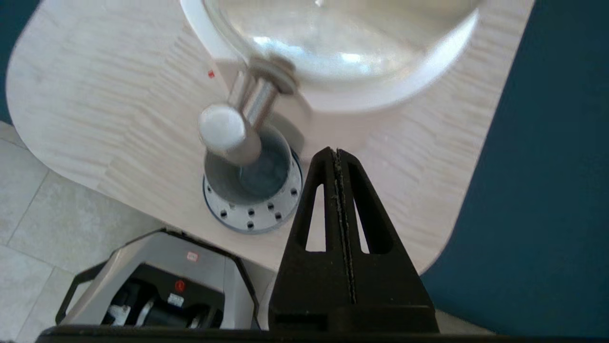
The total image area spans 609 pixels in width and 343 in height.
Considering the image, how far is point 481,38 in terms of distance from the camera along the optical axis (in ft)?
1.494

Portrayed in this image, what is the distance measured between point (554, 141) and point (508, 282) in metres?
0.374

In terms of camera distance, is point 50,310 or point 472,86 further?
point 50,310

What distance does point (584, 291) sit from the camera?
740 millimetres

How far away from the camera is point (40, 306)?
1.084 m

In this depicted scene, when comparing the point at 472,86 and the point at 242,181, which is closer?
the point at 242,181

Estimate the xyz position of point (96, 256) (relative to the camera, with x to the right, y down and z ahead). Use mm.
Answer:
(-771, 305, 1108)

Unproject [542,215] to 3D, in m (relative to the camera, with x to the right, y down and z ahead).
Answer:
(0.583, 0.104, 0.746)

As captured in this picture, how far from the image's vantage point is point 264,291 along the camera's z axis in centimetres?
100.5

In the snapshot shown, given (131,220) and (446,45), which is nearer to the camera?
(446,45)

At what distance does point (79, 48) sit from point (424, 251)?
0.552 meters

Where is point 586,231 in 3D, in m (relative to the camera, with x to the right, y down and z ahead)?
(0.698, 0.147, 0.751)

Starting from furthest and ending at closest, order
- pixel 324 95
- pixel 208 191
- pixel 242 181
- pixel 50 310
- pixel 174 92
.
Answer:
pixel 50 310 > pixel 174 92 > pixel 208 191 > pixel 242 181 > pixel 324 95

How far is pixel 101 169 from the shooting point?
1.318 feet

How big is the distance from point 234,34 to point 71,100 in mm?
357

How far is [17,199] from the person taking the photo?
1115 millimetres

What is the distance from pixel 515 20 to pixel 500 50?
55 millimetres

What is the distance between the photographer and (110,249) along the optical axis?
1.113 meters

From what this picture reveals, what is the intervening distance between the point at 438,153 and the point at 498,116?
459mm

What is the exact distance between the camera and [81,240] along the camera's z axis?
1.110 metres

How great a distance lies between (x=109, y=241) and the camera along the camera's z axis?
1.115 m

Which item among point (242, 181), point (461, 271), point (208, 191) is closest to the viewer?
point (242, 181)

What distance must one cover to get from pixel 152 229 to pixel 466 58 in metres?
1.122
